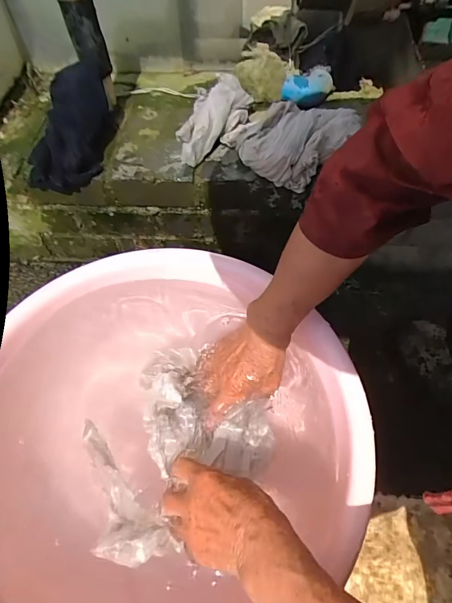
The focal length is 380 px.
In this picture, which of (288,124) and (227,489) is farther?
(288,124)

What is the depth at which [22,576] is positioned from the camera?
0.36m

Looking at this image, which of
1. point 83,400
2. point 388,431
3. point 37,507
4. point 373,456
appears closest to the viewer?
point 373,456

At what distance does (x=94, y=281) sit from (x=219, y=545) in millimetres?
341

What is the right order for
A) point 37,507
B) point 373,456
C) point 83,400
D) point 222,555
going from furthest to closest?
point 83,400 > point 37,507 > point 373,456 > point 222,555

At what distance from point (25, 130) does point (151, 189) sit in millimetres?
235

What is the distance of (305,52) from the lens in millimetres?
579

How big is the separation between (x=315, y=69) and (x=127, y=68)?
12.44 inches

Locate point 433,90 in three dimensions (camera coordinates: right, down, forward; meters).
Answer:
(0.136, -0.138, 0.250)

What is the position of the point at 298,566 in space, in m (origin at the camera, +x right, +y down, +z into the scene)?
(0.051, 0.186, 0.268)

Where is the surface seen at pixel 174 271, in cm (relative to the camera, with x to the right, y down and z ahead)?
(-6.9, -4.0, 51.5)

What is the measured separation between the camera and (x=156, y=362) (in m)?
0.48

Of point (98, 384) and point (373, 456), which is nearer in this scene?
point (373, 456)

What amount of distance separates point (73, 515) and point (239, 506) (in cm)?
21.4

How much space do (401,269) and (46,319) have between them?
20.98 inches

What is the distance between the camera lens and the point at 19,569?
36.6 cm

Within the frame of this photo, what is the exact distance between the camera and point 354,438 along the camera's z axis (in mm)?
381

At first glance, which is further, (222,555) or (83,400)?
(83,400)

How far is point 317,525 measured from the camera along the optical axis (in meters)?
0.40

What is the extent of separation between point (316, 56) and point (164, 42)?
0.25 m

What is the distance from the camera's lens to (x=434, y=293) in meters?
0.62

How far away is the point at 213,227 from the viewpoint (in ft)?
1.92

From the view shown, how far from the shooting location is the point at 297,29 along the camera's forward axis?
1.890 ft
